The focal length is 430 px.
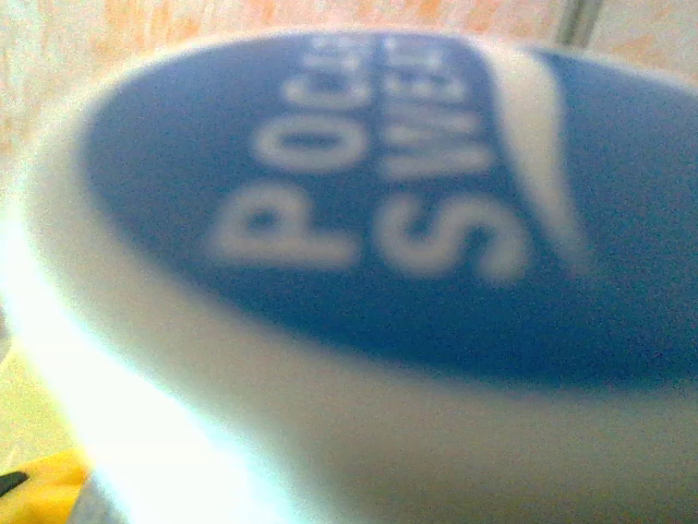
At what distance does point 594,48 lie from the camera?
0.528 meters

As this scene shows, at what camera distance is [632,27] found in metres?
0.487

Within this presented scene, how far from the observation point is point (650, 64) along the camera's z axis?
499 millimetres

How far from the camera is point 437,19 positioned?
339mm

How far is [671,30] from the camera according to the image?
462 mm

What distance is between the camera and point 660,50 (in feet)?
1.580
